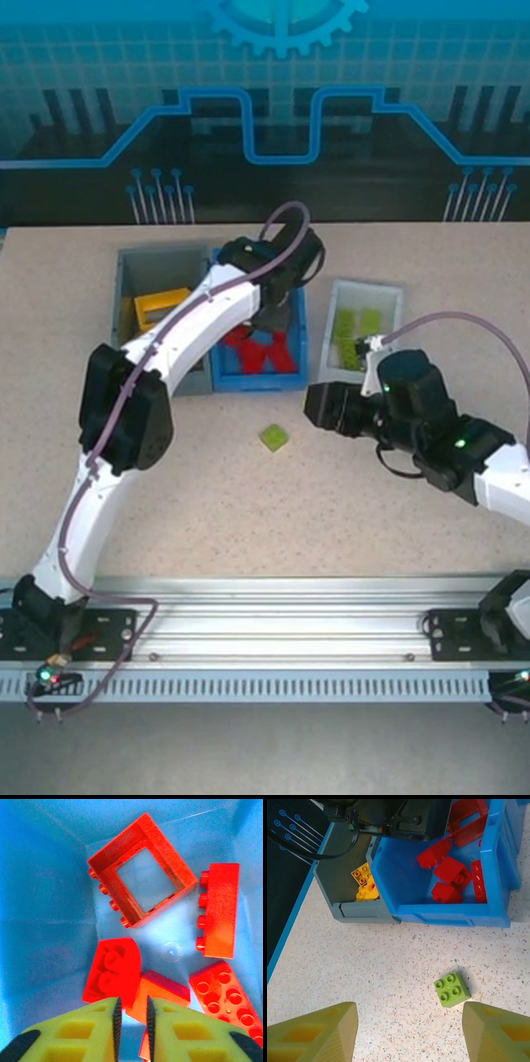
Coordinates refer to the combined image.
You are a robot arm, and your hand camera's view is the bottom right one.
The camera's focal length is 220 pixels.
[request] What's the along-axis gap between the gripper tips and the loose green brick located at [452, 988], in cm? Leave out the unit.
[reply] 12
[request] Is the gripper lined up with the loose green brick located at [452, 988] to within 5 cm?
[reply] no
